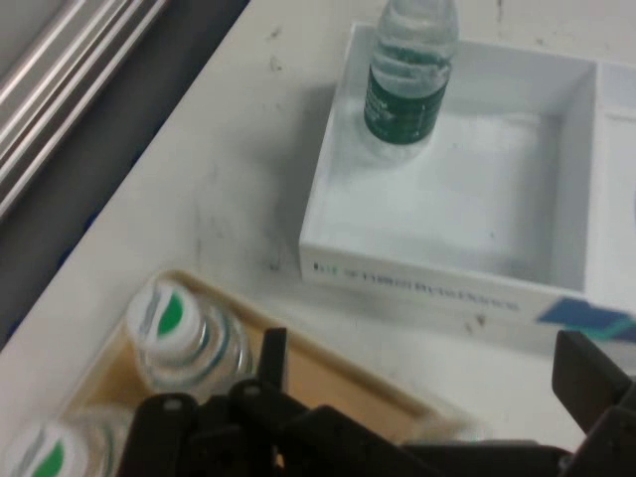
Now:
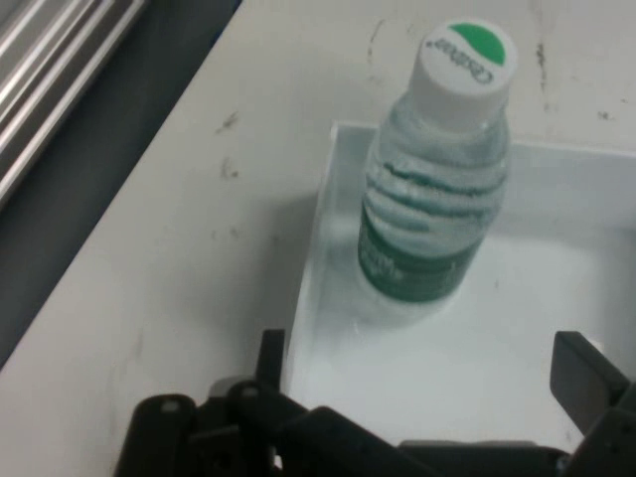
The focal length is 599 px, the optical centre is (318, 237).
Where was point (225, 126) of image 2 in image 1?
[272, 36]
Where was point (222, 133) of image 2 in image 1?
[269, 41]
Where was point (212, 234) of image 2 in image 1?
[262, 106]
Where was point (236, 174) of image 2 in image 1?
[280, 68]
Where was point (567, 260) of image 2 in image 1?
[505, 130]
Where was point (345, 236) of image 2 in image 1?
[354, 110]
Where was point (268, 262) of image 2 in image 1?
[301, 125]
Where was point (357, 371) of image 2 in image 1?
[359, 192]
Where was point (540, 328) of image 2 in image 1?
[483, 170]
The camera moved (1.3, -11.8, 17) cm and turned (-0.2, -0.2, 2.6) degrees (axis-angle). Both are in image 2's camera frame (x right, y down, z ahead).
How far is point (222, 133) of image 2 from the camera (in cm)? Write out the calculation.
Same point in image 1: (269, 41)
Lens distortion: small
With the camera's turn undone = (269, 41) rotated by (0.2, 0.2, -2.6) degrees = (262, 41)
Shift in y = 41 - 133 = -92 px
Pixels from centre = 41 - 237 = -196 px
Depth = (focal length * move down - pixels from centre * move ahead) / shift = (599 * (-11.8) - (-196) * 17) / (-92) = (-7068.2 - (-3332)) / (-92) = -3736.2 / (-92) = 40.6 cm
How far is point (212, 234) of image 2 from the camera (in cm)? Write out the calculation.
Same point in image 1: (262, 106)
Lens distortion: small
With the camera's turn undone = (262, 106) rotated by (0.2, 0.2, -2.6) degrees = (258, 106)
Shift in y = 106 - 234 = -128 px
Pixels from centre = 106 - 237 = -131 px
Depth = (focal length * move down - pixels from centre * move ahead) / shift = (599 * (-11.8) - (-131) * 17) / (-128) = (-7068.2 - (-2227)) / (-128) = -4841.2 / (-128) = 37.8 cm
